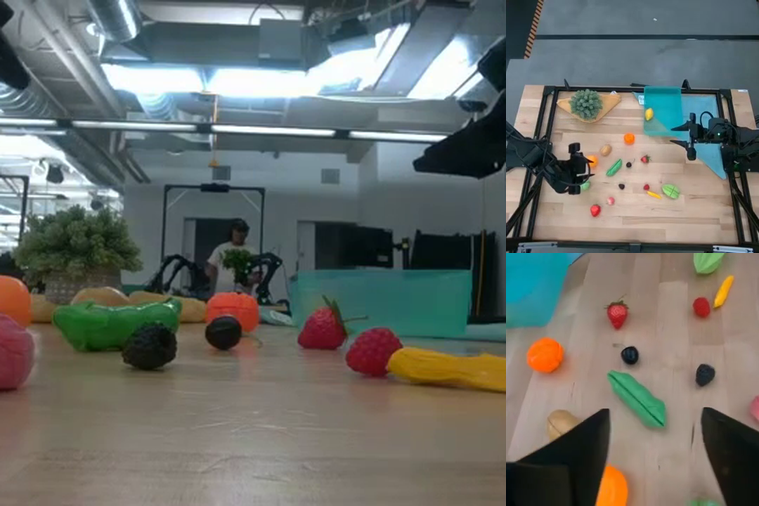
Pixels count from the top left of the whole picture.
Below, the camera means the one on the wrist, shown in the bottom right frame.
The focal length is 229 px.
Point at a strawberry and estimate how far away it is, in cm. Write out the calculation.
Location: (617, 313)
Edges: (609, 305), (625, 321)
Apparent size = sqrt((625 - 609)**2 + (321 - 305)**2) = 23 px
Real size ~ 3.3 cm
Distance from the camera = focal length * real size / apparent size = 229 * 3.3 / 23 = 32.9 cm
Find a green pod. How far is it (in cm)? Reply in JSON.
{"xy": [637, 399], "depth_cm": 26.3}
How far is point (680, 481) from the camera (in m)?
0.231
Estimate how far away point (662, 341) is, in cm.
32.3
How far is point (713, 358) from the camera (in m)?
0.295
